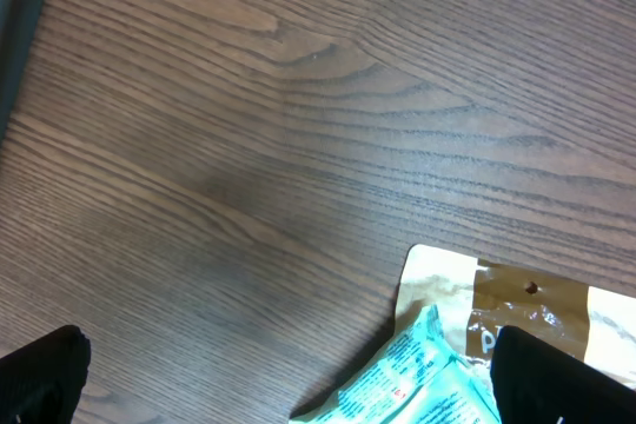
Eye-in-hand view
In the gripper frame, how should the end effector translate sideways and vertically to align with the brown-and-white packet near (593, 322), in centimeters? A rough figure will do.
Go 19 centimeters right and 9 centimeters down.
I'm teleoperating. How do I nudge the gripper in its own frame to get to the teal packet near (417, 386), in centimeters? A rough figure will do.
You'd move 8 centimeters right, 12 centimeters down and 8 centimeters forward.
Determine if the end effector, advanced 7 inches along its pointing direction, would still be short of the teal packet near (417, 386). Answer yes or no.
no
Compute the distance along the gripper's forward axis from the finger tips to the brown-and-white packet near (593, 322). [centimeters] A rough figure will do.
11 centimeters in the pointing direction.
